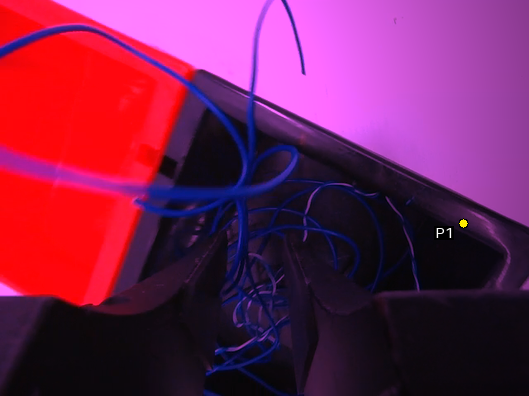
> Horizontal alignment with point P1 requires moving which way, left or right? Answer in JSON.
{"estimate": "right"}
